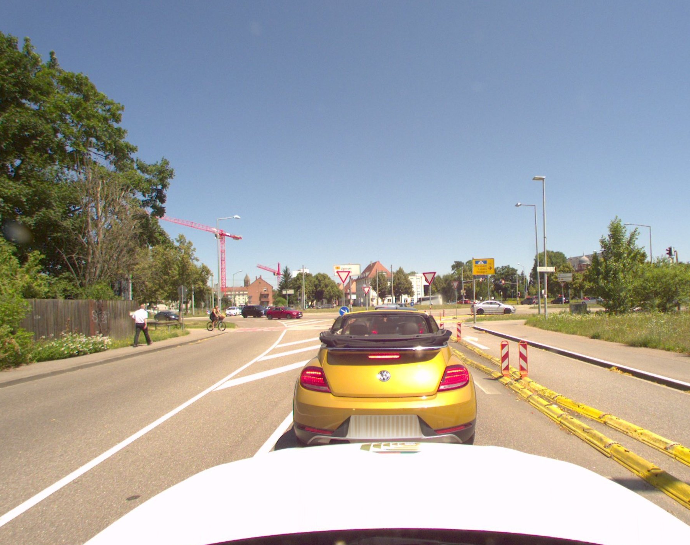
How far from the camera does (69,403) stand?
696cm

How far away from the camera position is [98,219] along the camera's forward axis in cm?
1850

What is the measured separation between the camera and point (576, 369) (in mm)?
7679

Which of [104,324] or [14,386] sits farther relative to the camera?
[104,324]

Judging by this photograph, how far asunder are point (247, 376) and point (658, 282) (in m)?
25.3

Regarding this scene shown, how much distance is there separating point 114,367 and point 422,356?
11149 millimetres

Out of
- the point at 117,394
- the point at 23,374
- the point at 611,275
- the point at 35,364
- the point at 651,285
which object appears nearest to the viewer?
the point at 117,394

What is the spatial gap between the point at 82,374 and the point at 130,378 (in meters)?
2.32

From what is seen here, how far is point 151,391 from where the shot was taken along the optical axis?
24.4 feet

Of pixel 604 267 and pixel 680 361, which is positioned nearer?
pixel 680 361

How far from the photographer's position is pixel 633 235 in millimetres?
21531

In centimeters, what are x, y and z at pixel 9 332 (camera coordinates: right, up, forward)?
(-902, -168, 1126)

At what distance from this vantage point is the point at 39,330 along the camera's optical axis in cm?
1388

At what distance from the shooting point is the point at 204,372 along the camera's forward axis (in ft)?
31.0

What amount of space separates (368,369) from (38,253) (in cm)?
1950

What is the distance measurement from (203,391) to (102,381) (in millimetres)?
3781

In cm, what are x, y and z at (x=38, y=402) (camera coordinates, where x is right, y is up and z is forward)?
(-538, -232, 720)

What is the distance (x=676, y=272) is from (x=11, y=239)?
3387cm

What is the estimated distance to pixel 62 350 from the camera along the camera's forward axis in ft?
43.3

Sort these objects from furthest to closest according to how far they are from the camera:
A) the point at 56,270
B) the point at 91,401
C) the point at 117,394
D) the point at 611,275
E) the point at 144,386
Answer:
1. the point at 611,275
2. the point at 56,270
3. the point at 144,386
4. the point at 117,394
5. the point at 91,401

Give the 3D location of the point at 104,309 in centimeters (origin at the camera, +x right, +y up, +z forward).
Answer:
(-1013, -166, 1726)

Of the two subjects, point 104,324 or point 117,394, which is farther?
point 104,324

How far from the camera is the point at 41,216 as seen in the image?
55.7 feet
